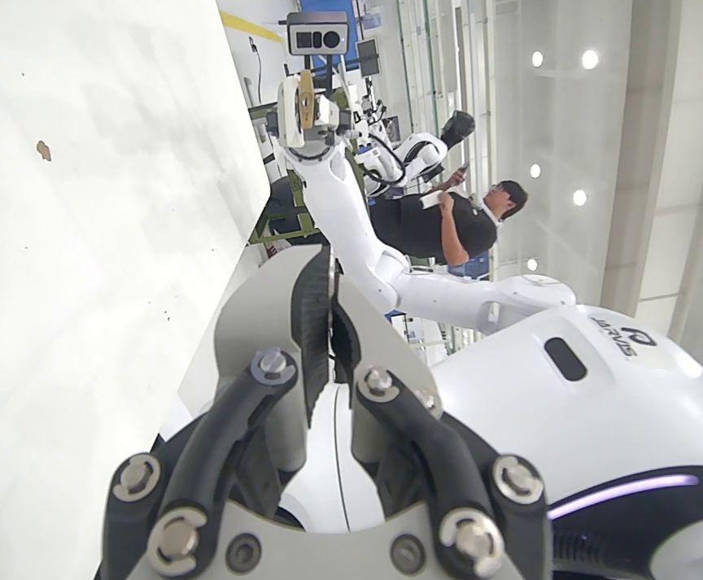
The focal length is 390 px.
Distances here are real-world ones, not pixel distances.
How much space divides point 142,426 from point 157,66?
400 millimetres

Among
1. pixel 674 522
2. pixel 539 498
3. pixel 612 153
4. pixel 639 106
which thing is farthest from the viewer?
pixel 612 153

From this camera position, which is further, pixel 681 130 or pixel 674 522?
pixel 681 130

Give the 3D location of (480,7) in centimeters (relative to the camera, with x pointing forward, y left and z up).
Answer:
(478.5, -164.6, 358.6)

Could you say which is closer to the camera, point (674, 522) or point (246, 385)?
point (246, 385)

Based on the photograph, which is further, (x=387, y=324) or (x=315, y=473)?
(x=315, y=473)

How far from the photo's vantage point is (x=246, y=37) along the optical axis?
3.12 metres

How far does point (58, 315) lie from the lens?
25.3 cm

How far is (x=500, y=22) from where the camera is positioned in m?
4.78

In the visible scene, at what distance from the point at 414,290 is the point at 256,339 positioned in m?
0.63

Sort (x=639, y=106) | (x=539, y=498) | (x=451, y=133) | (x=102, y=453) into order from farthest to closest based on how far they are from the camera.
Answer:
(x=639, y=106)
(x=451, y=133)
(x=102, y=453)
(x=539, y=498)

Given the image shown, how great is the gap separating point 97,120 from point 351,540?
388 mm

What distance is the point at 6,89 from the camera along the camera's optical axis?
23.1cm

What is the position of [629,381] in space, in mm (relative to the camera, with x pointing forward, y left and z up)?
(370, -263, -87)

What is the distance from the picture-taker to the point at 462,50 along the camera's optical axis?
507.1cm

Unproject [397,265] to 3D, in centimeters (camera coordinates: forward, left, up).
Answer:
(71.9, -8.4, 4.5)

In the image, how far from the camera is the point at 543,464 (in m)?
0.37

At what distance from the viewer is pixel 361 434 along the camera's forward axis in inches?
3.63

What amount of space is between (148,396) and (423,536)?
34.2cm

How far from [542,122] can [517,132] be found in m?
0.49

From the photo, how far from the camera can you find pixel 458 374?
18.91 inches

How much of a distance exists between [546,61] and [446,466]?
230.01 inches

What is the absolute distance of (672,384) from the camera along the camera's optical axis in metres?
0.36
